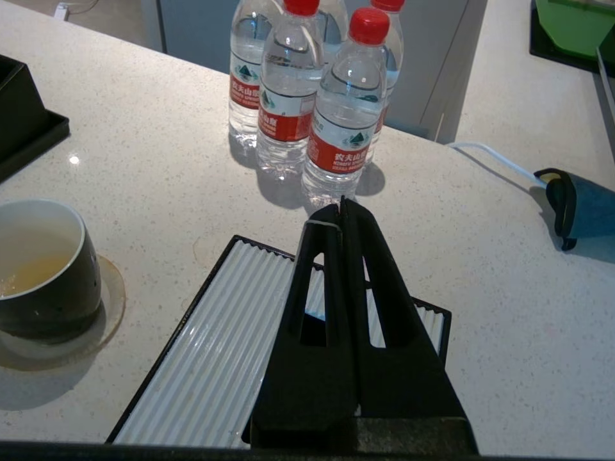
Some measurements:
Which is farther away in this picture, the spot at pixel (517, 216) or the spot at pixel (532, 123)?
That's the spot at pixel (532, 123).
Judge whether the spot at pixel (124, 168) lies more than 100cm away from the camera. (Y/N)
N
The spot at pixel (194, 226) is less than 80cm from camera, true? (Y/N)
Y
am i right that the spot at pixel (313, 155) is further from camera than the spot at pixel (42, 244)
(Y/N)
Y
Find the depth of the spot at pixel (9, 271). (in cm) Roughly is fine.
The camera is 33cm from the spot at pixel (9, 271).
Estimate the real-world distance between the spot at pixel (194, 226) and the spot at pixel (532, 123). (in cm) Roughly is fine.
About 52cm apart.
